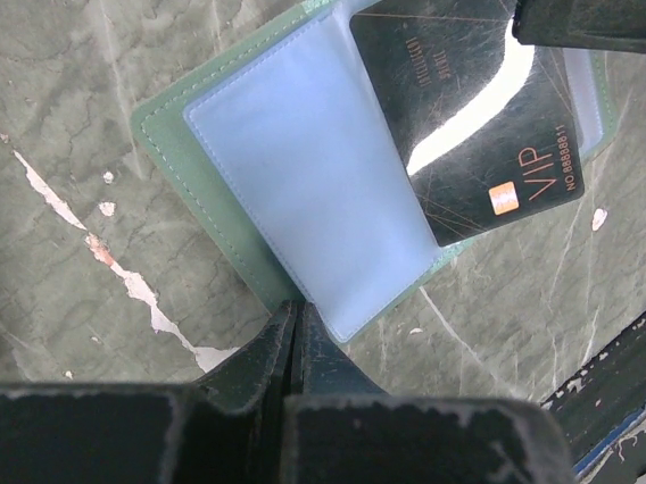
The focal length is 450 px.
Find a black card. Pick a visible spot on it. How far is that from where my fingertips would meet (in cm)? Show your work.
Where the fingertips would meet: at (320, 316), depth ≈ 14.9 cm
Black card: at (475, 103), depth ≈ 14.1 cm
Forward = object depth − fingertip depth = 14.1 − 14.9 = -0.8 cm
Right of the fingertips ≈ 4.9 cm
Down from the fingertips ≈ -6.8 cm
Distance = √(forward² + right² + down²) = √((-0.8)² + 4.9² + (-6.8)²) = 8.4 cm
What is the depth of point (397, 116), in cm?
14.1
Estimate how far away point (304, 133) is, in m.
0.134
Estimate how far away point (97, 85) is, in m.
0.115
